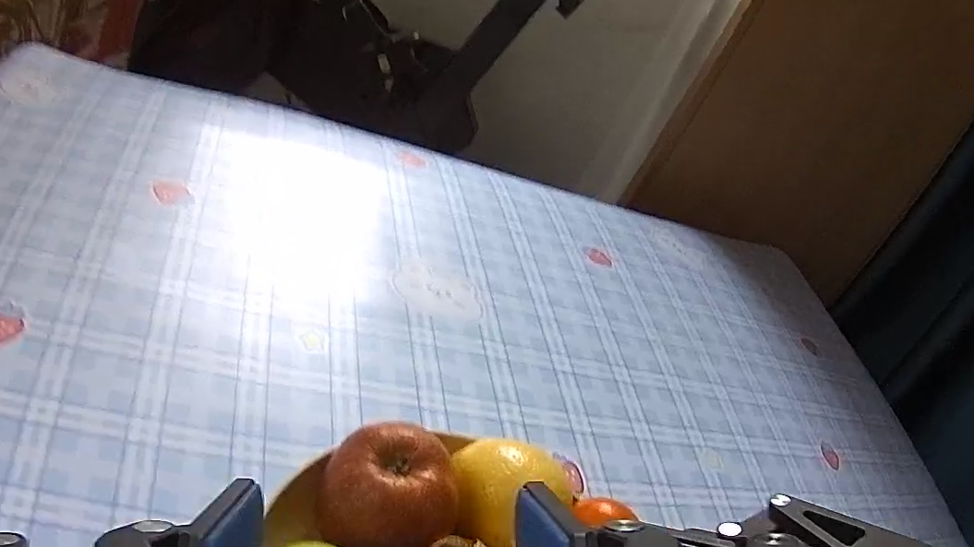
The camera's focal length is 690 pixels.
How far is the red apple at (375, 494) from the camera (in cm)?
27.3
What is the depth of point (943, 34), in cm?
52.1
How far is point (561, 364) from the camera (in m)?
0.42
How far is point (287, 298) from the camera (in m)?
0.38
